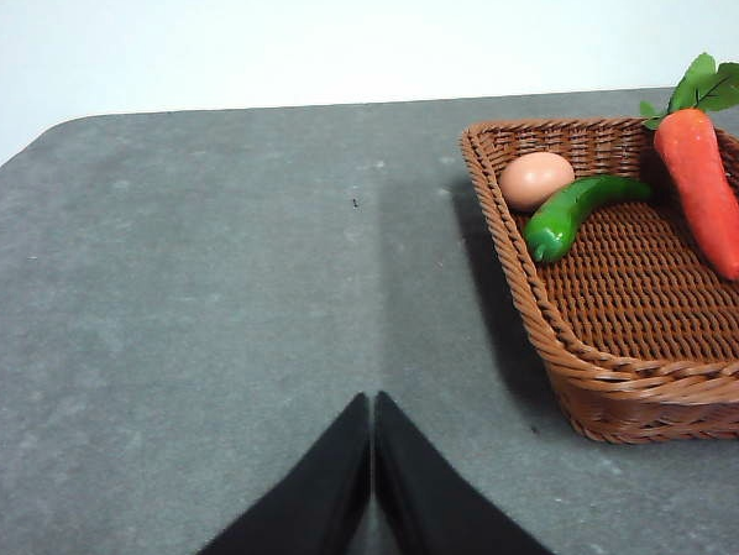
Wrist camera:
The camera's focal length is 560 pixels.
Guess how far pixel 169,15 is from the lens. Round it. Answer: Approx. 0.63 meters.
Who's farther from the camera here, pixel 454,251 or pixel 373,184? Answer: Pixel 373,184.
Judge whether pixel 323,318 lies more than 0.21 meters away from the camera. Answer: Yes.
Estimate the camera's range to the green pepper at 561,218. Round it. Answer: Approx. 0.36 meters.
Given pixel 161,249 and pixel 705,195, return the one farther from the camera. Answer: Pixel 161,249.
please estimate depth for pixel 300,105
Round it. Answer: Approx. 0.71 meters.
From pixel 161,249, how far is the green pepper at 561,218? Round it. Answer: Approx. 0.28 meters.
